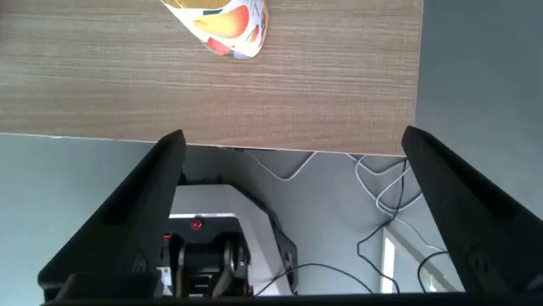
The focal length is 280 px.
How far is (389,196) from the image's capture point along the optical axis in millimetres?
974

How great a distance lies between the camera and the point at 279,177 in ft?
3.31

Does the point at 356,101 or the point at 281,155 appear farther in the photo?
the point at 281,155

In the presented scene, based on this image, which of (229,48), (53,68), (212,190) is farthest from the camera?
(212,190)

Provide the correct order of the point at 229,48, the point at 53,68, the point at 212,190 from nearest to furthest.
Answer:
the point at 229,48, the point at 53,68, the point at 212,190

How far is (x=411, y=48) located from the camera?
10.85 inches

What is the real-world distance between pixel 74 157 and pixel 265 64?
1.12 meters

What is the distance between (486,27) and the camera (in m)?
0.95

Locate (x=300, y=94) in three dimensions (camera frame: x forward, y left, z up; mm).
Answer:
(288, -32, 60)

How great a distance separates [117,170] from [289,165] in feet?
2.17

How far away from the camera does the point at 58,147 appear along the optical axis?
1.10 metres

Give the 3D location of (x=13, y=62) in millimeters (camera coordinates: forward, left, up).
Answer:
(323, 300, 105)

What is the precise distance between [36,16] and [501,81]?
4.078ft

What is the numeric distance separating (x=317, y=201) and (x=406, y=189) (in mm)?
313

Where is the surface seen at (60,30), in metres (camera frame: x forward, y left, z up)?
(0.315, 0.239, 0.140)

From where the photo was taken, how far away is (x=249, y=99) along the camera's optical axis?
293 mm

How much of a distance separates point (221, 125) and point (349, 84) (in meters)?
0.14

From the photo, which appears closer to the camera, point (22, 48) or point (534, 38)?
point (22, 48)

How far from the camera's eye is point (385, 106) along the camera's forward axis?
0.920 feet

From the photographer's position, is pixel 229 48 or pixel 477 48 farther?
pixel 477 48

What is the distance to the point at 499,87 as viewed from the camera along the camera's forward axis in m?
0.95

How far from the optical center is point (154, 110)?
30.5cm

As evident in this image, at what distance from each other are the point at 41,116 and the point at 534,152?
1316 mm
